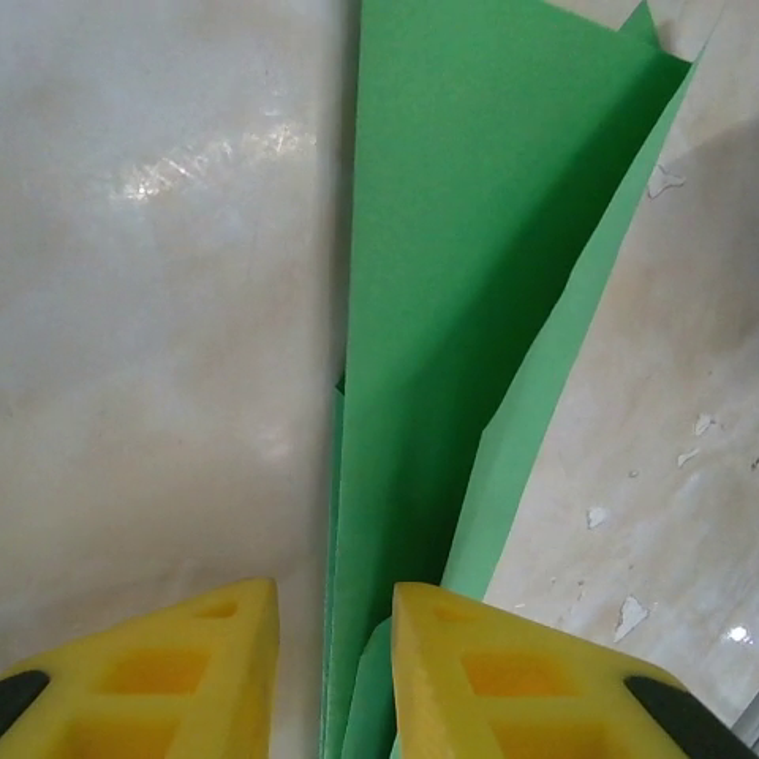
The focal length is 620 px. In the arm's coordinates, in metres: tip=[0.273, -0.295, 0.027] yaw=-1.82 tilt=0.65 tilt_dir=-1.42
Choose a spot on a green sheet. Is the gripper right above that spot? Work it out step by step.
Green sheet: pixel (508, 111)
Spot straight below the gripper: (294, 577)
Error right in the image ~ 0.038 m
Error up in the image ~ 0.076 m
Image right, in the arm's axes = (cos(yaw), sin(yaw)) = (cos(-1.82), sin(-1.82)) = (-0.247, -0.969)
Image up, in the arm's axes = (-sin(yaw), cos(yaw)) = (0.969, -0.247)
Move = error right * image right + error up * image up = 0.038 * (-0.247, -0.969) + 0.076 * (0.969, -0.247) = (0.064, -0.056) m
Goal = tip + move = (0.273, -0.295) + (0.064, -0.056) = (0.337, -0.351) m
Distance to move = sqrt(0.064**2 + (-0.056)**2) = 0.085 m
Lined up (within 0.02 m)? 0.085 >= 0.02, so no
